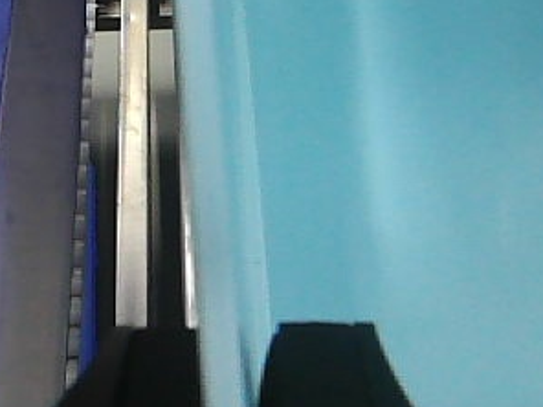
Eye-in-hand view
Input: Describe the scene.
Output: A smooth, light blue surface fills most of the right side of the view. To the left are metal rails, a ridged strip and a dark grey bar. Two black gripper fingers reach in from the bottom edge.
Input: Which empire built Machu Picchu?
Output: The Inca Empire built Machu Picchu in the 15th century.
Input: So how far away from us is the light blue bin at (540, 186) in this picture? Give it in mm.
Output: around 211 mm
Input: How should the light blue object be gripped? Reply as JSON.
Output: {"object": "light blue object", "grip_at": "left edge", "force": "gentle", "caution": "avoid hitting the metal rails beside it"}
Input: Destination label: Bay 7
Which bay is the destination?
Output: Bay 7
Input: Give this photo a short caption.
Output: Gripper at a light blue edge
